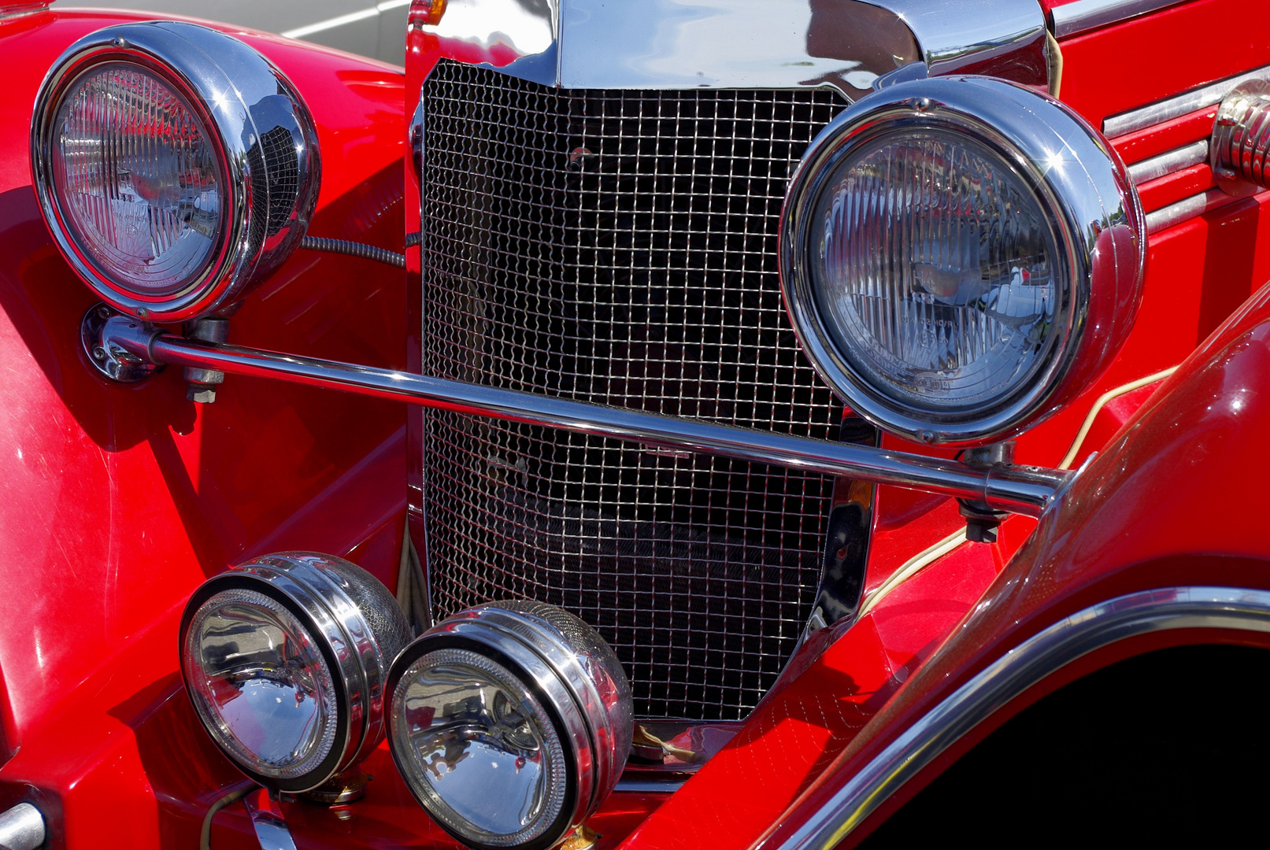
[INFO] distance from camera to the lamp glass lens located at (934, 271): 1.08 metres
[INFO] nearest pick (the spot at (198, 271), the spot at (267, 461)): The spot at (198, 271)
[INFO] the chrome bracket clamp located at (111, 346) camera range: 1.41 metres
[INFO] distance from camera to the spot at (1007, 35): 1.27 metres
[INFO] camera-to-spot at (216, 220) distance: 1.32 metres
[INFO] direct distance the lamp glass lens located at (934, 271)–the chrome bracket clamp located at (111, 346): 0.67 metres
[INFO] spatial distance the spot at (1007, 35) to the spot at (267, 461): 0.70 metres
